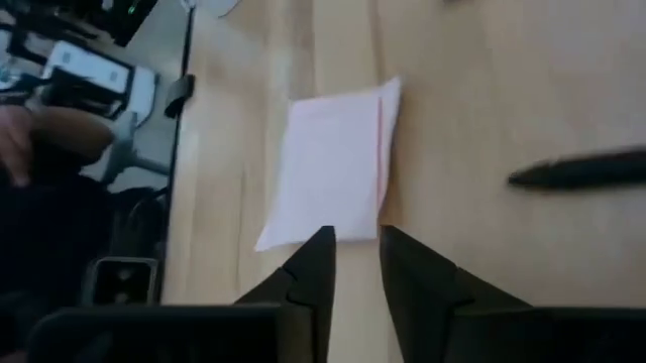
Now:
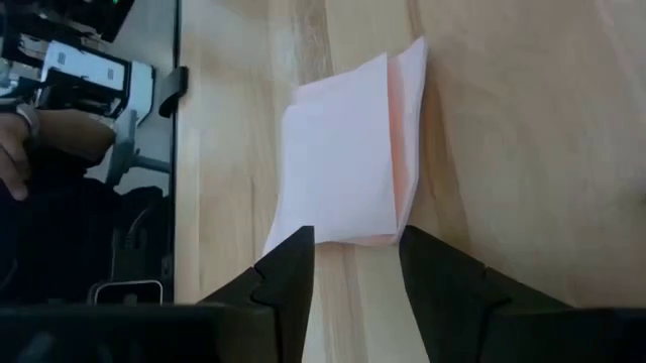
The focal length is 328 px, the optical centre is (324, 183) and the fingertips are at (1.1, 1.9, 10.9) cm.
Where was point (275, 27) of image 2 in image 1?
[273, 47]
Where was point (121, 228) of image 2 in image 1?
[122, 211]
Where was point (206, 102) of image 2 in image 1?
[208, 107]
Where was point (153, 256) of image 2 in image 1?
[147, 242]
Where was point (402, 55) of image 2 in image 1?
[383, 91]
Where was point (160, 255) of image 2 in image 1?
[154, 240]
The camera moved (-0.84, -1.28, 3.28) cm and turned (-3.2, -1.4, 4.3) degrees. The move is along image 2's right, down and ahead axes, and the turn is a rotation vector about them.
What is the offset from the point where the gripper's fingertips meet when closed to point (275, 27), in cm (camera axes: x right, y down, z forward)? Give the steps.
Match in image 1: (273, 47)
Lens distortion: small
Corrected for the turn = (273, 47) rotated by (3.2, 1.4, -4.3) degrees = (269, 30)
Disparity in x = 269 − 275 = -6 px, too small to triangulate
Depth ≈ 19.1 cm
Right of the camera = (x − centre x) × depth ÷ focal length = (275 − 324) × 19.1 ÷ 328 = -2.9 cm
Down from the camera = (y − centre y) × depth ÷ focal length = (27 − 183) × 19.1 ÷ 328 = -9.1 cm
From the fingertips = (right, down, depth) − fingertips = (-2.9, -9.1, 19.1) − (1.1, 1.9, 10.9) = (-4.0, -11.0, 8.2) cm
If I closed now, would that point be between the fingertips? no
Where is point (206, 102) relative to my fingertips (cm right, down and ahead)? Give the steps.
Match in image 1: (208, 107)
Lens distortion: small
Corrected for the turn = (208, 107) rotated by (3.2, 1.4, -4.3) degrees = (209, 97)
Disparity in y = 97 − 102 = -5 px, too small to triangulate
Depth ≈ 24.8 cm
Right of the camera = (x − centre x) × depth ÷ focal length = (206 − 324) × 24.8 ÷ 328 = -8.9 cm
Down from the camera = (y − centre y) × depth ÷ focal length = (102 − 183) × 24.8 ÷ 328 = -6.1 cm
From the fingertips = (right, down, depth) − fingertips = (-8.9, -6.1, 24.8) − (1.1, 1.9, 10.9) = (-10.0, -8.0, 13.9) cm
If I closed now, would that point be between the fingertips? no
